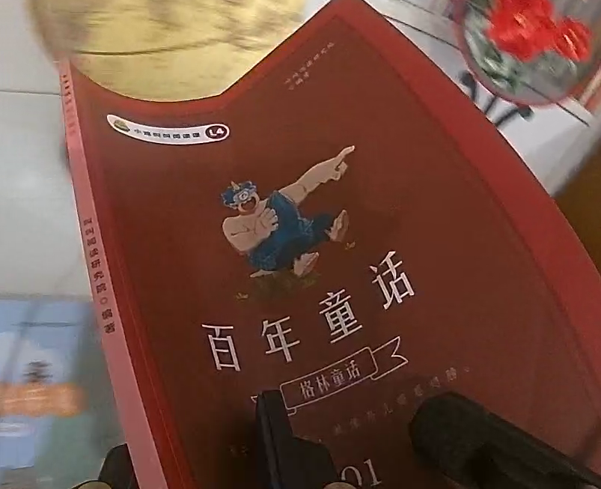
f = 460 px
Q: Please determine whether the spot at pixel (58, 390) is closer to the camera than the spot at pixel (56, 477). True or false?
A: false
Q: What's the depth to the spot at pixel (560, 208)? Answer in cm.
A: 75.1 centimeters.
Q: What's the range from the camera to the spot at pixel (87, 314)? Answer in cm.
A: 25.0 centimeters or so.
Q: How far off is the spot at pixel (441, 225) from whoever took this picture? Answer in cm.
A: I'd estimate 13.7 centimeters.
